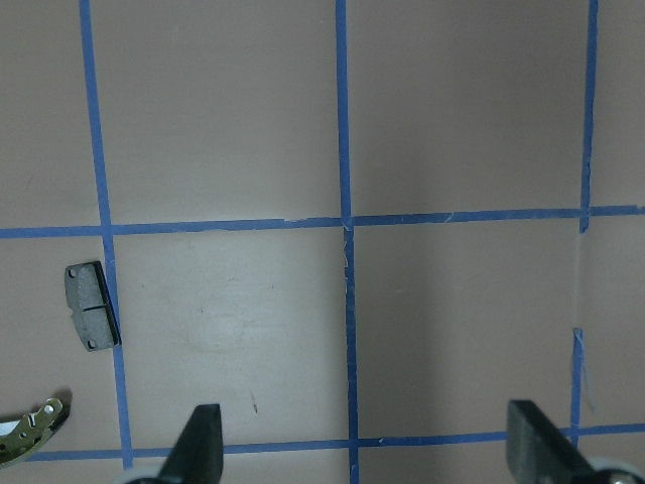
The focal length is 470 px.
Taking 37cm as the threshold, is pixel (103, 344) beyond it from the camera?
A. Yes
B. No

A

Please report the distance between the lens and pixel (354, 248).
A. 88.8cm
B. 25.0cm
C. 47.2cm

C

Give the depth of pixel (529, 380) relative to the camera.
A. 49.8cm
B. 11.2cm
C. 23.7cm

A

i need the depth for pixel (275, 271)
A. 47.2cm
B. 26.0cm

A

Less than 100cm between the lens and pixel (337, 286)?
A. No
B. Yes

B

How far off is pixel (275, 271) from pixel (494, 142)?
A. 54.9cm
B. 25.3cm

B

